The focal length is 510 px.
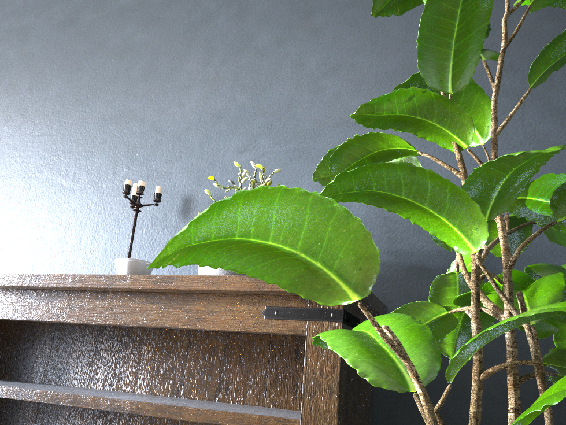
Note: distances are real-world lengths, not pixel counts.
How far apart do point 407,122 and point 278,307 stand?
560mm

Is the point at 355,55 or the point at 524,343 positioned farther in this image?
the point at 355,55

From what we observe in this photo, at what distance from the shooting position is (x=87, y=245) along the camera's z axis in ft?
6.86

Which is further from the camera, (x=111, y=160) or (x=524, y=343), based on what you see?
(x=111, y=160)

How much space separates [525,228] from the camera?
1342mm

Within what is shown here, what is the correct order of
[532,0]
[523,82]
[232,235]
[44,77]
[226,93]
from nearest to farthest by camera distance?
1. [232,235]
2. [532,0]
3. [523,82]
4. [226,93]
5. [44,77]

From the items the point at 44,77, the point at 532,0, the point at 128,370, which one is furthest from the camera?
the point at 44,77

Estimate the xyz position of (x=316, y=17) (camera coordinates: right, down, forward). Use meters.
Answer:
(0.13, -0.78, 2.06)

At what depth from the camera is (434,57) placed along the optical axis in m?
0.94

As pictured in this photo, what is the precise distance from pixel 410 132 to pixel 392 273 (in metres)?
0.73

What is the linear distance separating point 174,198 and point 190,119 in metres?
0.34

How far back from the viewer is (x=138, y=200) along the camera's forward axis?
1.90m

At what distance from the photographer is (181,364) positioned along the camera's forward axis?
1724 mm

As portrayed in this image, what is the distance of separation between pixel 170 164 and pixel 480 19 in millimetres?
1421

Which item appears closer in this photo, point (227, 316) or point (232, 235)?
point (232, 235)

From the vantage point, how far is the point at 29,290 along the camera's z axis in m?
1.56

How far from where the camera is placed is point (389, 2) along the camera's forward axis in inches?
50.2

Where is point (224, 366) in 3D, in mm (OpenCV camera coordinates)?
(-193, 503, 1670)

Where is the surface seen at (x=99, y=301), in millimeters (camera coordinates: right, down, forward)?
(-525, 254, 1459)

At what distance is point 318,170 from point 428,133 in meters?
0.30

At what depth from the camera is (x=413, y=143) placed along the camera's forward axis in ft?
5.71

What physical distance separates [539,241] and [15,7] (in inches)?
111

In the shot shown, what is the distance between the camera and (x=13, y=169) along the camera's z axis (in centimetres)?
239
